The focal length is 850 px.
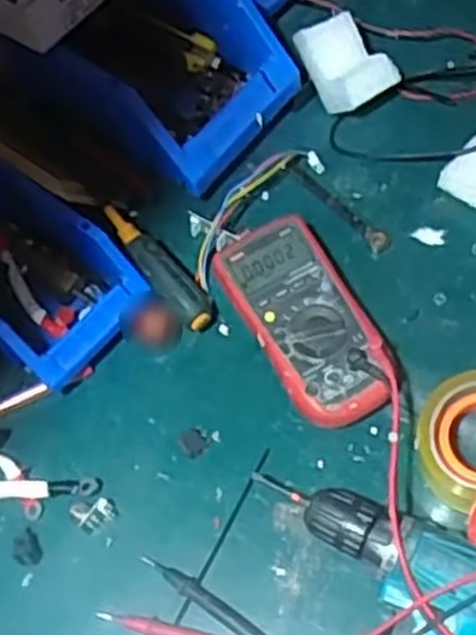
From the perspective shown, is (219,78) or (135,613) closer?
(135,613)

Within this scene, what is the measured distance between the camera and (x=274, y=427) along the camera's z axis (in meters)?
0.671

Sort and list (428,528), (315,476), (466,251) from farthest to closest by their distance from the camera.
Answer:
(466,251)
(315,476)
(428,528)

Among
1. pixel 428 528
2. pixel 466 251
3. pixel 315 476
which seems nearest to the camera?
pixel 428 528

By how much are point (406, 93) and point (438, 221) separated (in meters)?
0.138

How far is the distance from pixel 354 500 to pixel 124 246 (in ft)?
0.900

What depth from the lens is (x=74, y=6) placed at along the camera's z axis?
69.3 cm

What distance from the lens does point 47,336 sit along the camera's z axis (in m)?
0.707

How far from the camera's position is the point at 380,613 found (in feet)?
1.965

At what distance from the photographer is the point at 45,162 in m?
0.741

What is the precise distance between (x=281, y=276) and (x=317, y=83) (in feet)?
0.659

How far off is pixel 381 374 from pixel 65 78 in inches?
14.38

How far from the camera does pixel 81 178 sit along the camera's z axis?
0.751 meters

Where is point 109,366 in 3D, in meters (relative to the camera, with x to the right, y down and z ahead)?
(-0.103, 0.040, 0.703)

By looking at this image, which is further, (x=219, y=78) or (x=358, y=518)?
(x=219, y=78)

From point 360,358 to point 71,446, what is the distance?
0.769 feet

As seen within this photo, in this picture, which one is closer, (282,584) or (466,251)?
(282,584)

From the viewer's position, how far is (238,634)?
23.60 inches

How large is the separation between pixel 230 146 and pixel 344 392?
242 mm

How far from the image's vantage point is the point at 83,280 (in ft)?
2.373

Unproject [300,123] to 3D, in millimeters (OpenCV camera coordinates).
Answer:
(59, -181, 792)

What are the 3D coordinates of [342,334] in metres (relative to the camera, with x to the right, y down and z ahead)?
(0.082, 0.013, 0.657)

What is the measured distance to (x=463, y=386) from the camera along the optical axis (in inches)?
24.31
